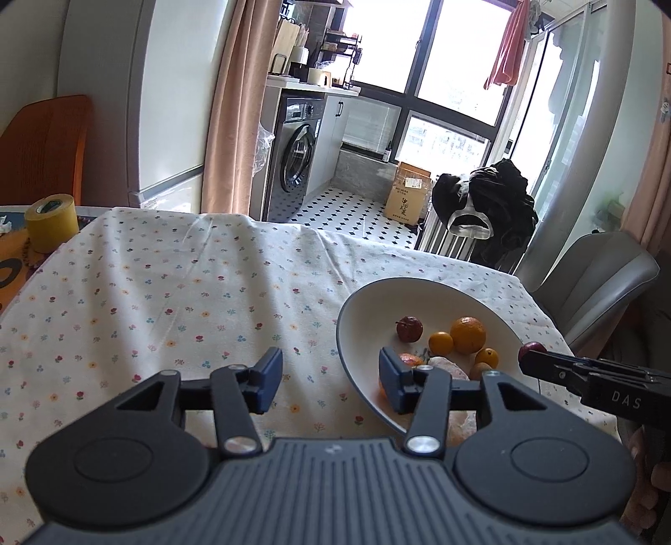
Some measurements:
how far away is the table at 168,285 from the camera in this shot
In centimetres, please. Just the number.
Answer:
29.1
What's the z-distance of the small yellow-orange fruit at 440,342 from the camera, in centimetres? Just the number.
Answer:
28.4
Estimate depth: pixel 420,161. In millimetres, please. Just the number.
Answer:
2568
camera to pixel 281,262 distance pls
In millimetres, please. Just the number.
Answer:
364
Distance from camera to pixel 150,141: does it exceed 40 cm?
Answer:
Yep.
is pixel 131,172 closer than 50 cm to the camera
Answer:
Nope.
